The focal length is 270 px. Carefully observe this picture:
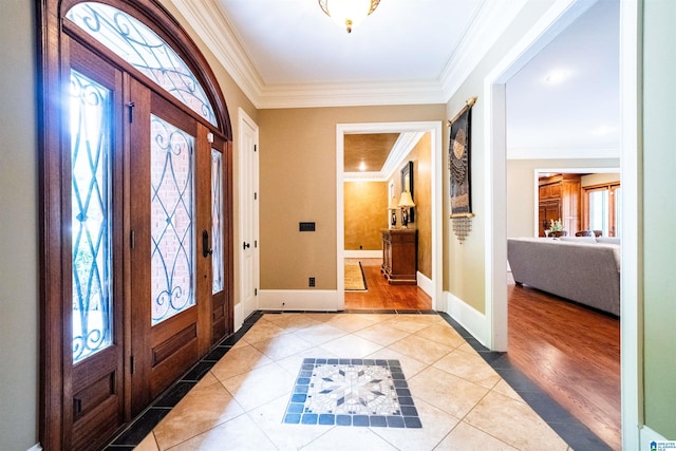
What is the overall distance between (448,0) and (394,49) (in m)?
0.67

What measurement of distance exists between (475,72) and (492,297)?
2135 mm

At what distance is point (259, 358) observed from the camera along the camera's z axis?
2.20 m

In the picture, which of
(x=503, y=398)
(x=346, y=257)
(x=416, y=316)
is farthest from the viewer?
(x=346, y=257)

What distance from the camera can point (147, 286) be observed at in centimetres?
162

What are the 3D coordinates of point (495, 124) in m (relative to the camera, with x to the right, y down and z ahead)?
(1.37, -0.88, 2.31)

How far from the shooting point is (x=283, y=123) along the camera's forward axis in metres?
3.47

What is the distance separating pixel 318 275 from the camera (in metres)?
3.46

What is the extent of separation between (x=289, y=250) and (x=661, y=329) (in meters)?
3.08

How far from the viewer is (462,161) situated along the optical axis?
9.17 ft

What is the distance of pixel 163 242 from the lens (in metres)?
1.80

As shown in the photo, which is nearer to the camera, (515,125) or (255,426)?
(255,426)

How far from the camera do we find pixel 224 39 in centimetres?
241

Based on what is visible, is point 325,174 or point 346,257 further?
point 346,257

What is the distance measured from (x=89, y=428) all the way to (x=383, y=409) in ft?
4.87

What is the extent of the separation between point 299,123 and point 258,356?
2.73m

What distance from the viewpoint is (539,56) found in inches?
113

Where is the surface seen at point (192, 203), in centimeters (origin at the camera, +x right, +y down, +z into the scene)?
(-114, -17, 210)

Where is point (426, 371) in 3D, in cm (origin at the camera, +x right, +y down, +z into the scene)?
(66, 109, 199)

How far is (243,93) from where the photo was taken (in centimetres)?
304

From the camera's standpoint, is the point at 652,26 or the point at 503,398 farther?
the point at 503,398

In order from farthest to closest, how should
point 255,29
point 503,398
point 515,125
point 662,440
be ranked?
point 515,125, point 255,29, point 503,398, point 662,440

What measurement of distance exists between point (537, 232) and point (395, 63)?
18.9 feet
